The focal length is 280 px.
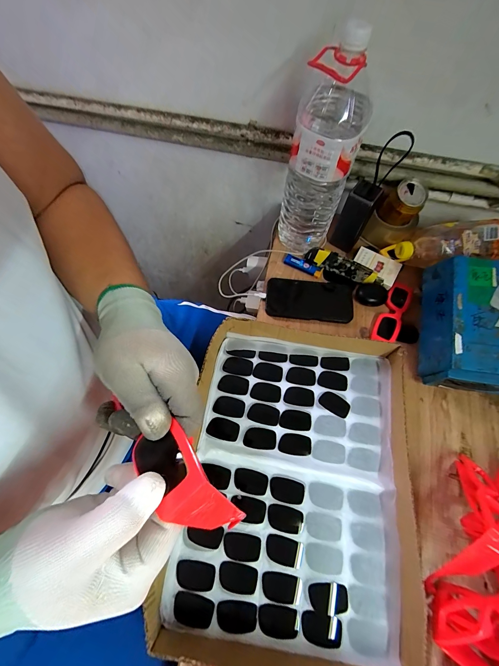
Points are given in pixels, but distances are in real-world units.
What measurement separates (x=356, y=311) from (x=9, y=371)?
0.528 m

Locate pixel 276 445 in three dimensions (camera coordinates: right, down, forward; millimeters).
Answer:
(41, 172, 433)

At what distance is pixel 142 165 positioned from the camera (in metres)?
0.644

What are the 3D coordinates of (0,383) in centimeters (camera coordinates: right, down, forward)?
(-18.7, 3.8, 21.3)

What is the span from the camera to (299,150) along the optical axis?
0.414 m

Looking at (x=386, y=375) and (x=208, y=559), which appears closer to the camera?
(x=208, y=559)

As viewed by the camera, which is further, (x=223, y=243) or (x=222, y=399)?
(x=223, y=243)

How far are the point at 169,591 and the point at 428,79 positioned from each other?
0.776 m

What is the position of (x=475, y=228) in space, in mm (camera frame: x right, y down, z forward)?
(416, -193, 519)

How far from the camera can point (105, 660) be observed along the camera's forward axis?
0.359m

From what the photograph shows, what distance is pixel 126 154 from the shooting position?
62.3cm

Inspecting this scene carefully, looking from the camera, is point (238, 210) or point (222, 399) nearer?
point (222, 399)

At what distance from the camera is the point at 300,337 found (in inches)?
18.38

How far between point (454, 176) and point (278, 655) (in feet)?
2.563

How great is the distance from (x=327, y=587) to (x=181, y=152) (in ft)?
2.532

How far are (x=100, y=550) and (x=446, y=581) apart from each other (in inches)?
18.04

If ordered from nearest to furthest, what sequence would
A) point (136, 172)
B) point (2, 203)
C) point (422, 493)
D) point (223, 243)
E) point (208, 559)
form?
point (2, 203), point (208, 559), point (422, 493), point (136, 172), point (223, 243)

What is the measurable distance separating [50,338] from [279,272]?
1.401ft

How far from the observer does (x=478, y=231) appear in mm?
512

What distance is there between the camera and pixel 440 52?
1.144ft

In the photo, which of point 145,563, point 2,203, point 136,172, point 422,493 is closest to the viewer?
point 145,563

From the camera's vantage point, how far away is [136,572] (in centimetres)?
17.2

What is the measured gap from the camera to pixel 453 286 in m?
0.436
